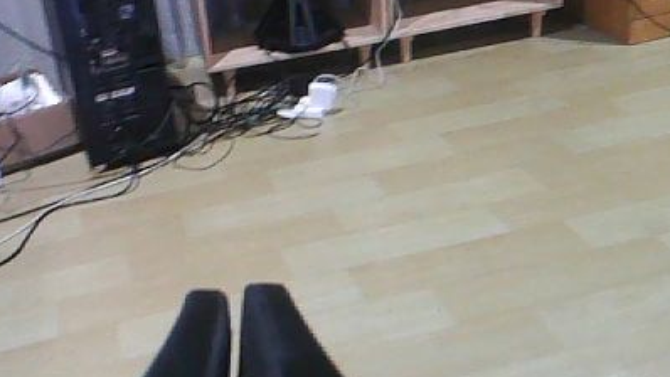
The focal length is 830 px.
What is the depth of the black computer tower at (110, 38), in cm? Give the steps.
Physical size ≈ 26.0 cm
Edge pixels: (58, 51), (158, 28)
Size in pixels = √((158 − 58)² + (51 − 28)²) = 103 px
Distance from the camera = focal length × physical size / size in pixels = 830 × 26.0 / 103 = 209.5 cm
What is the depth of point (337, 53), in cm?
271.9
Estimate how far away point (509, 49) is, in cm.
268.5
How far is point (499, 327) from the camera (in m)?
1.501
